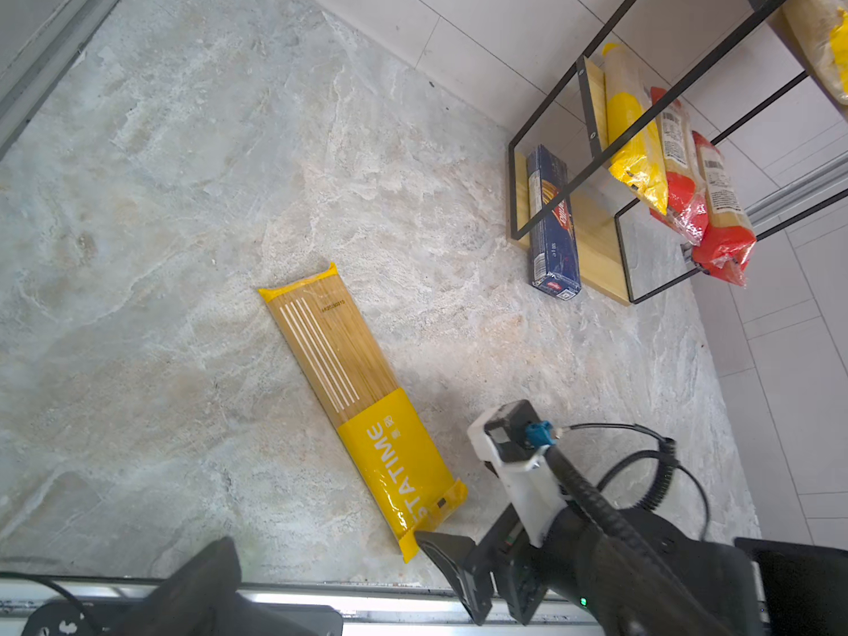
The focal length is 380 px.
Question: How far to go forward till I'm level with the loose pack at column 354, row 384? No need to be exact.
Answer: Roughly 243 millimeters.

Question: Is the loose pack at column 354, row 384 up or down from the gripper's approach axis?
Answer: Down.

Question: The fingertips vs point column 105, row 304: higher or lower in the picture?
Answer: Lower.

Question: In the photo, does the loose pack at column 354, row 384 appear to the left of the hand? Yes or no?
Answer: yes

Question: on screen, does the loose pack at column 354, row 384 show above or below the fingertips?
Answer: Above.

